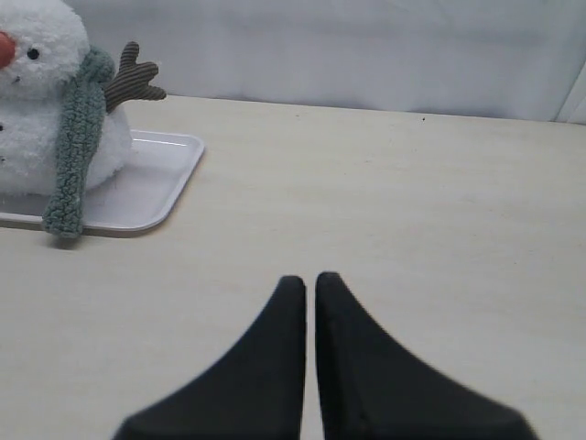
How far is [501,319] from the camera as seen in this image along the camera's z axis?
1.188 ft

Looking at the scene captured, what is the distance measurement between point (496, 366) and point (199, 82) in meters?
0.558

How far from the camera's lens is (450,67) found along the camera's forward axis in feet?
2.143

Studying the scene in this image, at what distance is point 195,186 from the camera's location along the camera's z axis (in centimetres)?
49.2

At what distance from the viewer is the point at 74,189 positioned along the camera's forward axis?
1.285ft

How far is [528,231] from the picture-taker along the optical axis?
0.463 metres

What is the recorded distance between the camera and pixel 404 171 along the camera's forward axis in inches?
21.60

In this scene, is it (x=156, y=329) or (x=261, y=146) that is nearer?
(x=156, y=329)

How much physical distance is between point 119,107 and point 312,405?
13.12 inches

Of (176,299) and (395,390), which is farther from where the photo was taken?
(176,299)

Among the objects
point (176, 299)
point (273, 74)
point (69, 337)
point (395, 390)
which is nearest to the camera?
point (395, 390)

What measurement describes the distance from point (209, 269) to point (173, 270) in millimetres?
30

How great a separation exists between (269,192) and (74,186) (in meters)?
0.192

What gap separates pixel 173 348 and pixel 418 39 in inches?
20.69

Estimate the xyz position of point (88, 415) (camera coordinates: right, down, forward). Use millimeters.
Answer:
(-123, 129, 276)

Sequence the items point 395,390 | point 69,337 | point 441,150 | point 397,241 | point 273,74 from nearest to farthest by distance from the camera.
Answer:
1. point 395,390
2. point 69,337
3. point 397,241
4. point 441,150
5. point 273,74

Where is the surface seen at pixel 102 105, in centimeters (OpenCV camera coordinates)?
(-17.2, -8.8, 41.2)

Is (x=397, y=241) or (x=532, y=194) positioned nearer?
(x=397, y=241)

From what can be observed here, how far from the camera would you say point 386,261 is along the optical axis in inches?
16.16

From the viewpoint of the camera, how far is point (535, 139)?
649 mm

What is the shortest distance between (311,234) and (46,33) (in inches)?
11.21

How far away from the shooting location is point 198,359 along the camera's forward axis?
31.3cm

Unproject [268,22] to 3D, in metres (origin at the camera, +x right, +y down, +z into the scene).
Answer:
(-0.033, -0.253, 0.638)
